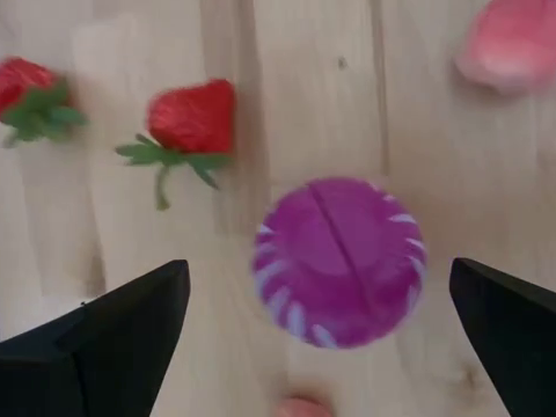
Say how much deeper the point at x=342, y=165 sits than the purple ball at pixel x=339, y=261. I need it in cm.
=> 4.3 cm
